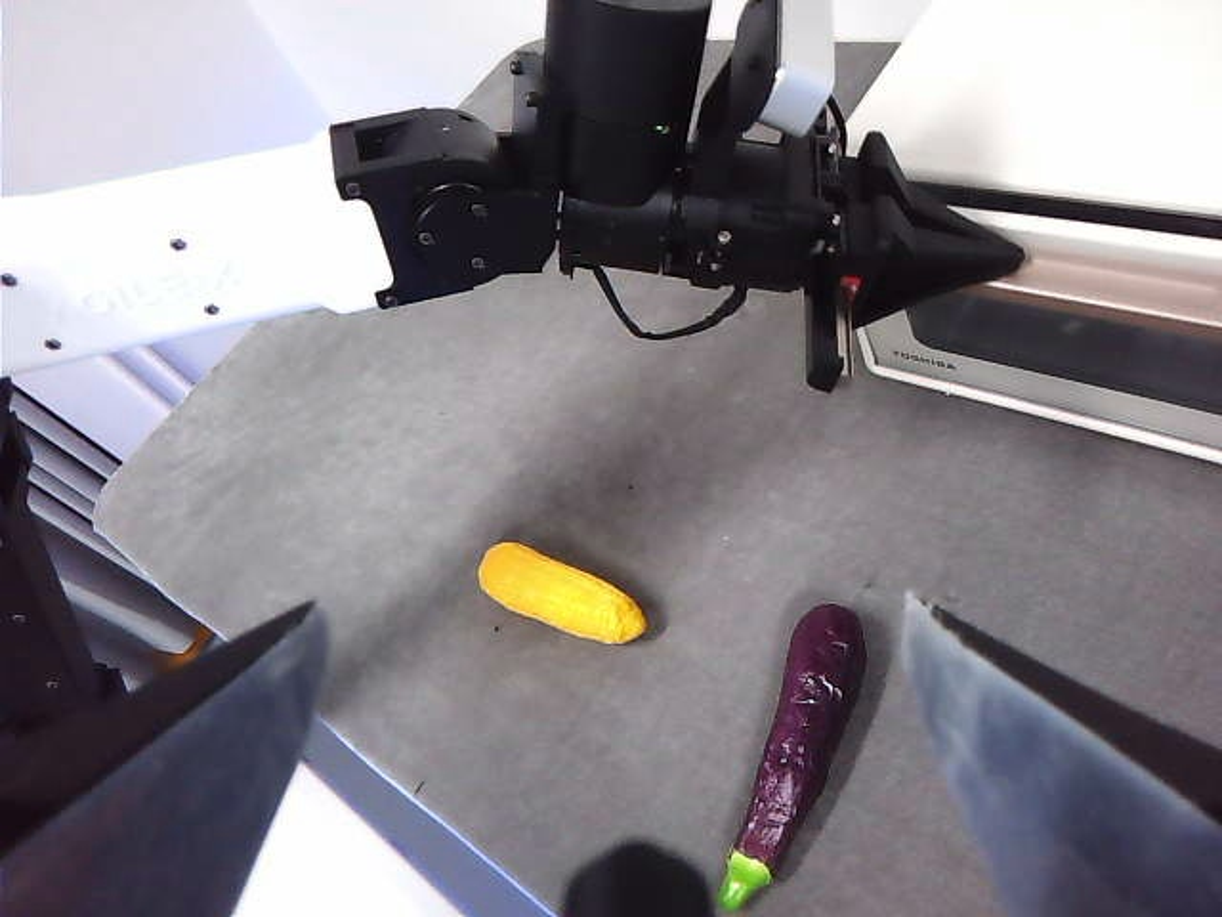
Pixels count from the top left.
<question>Which edge of the image, left or right, should be trimmed inward to remove the corn while keeping the eggplant?</question>
<answer>left</answer>
<question>If the arm slides the eggplant to the right in the image, does that move it toward or away from the corn?</question>
<answer>away from</answer>
